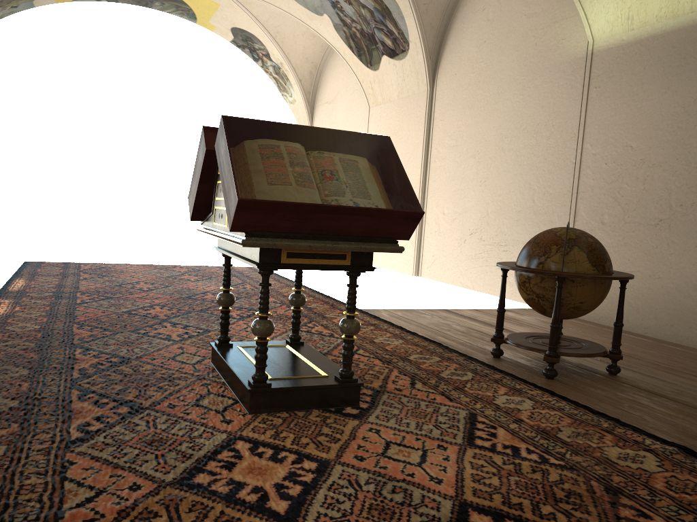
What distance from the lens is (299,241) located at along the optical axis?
3.81 m

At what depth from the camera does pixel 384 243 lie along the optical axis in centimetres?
406

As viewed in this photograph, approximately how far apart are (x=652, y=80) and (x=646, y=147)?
0.89 meters

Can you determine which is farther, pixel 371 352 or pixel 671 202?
pixel 671 202

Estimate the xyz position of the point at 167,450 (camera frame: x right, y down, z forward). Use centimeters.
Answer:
(-99, 98, 331)

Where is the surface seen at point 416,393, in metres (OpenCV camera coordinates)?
(0.53, 0.94, 4.69)

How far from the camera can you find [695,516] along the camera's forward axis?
117 inches

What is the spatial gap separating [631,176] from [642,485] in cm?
615

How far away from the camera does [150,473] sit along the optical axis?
302 cm

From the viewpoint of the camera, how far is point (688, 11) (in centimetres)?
765

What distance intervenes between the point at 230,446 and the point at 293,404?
719 mm

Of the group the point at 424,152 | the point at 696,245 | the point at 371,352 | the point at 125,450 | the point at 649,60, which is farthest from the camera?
the point at 424,152

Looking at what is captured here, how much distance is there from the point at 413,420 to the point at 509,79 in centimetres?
866

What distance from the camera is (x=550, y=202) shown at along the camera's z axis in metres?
9.97

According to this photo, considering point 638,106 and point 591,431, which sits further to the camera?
point 638,106

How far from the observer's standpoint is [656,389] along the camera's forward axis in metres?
5.39

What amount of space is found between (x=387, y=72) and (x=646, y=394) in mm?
11376

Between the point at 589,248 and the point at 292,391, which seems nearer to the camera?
the point at 292,391

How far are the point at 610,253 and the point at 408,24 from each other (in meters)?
7.06

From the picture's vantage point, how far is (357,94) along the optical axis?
678 inches

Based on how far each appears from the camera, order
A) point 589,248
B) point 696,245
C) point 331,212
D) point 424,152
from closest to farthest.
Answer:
point 331,212, point 589,248, point 696,245, point 424,152

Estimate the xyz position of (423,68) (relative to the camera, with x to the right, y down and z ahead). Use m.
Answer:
(1.65, -4.53, 13.38)

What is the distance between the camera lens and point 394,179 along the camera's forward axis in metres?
4.12
